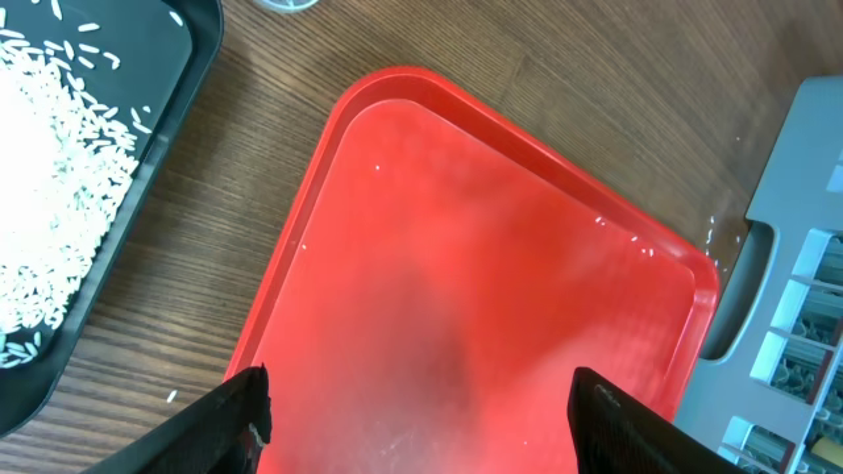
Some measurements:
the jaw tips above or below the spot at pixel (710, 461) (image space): above
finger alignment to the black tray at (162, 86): 109 mm left, then 51 mm up
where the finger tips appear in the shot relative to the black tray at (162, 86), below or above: below
